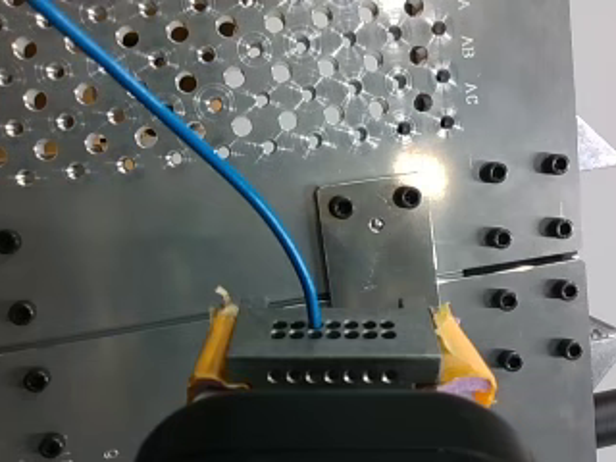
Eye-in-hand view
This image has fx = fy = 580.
Input: Is the point at column 605, row 370 or is the point at column 449, row 97 the farther one from the camera? Tell me briefly.
Output: The point at column 605, row 370 is more distant.
Input: What's the depth to the point at column 239, row 93 in centimeters? Tell me briefly.
Output: Approximately 24.7 cm.
Input: what's the real distance the point at column 449, row 97 to the point at column 516, row 147
(Unit: centimeters) Tell me briefly.
Output: I get 3.9 cm.
Input: Find the depth of the point at column 457, row 95. (Unit: centimeters) Tell me briefly.
Output: 25.7 cm, roughly.
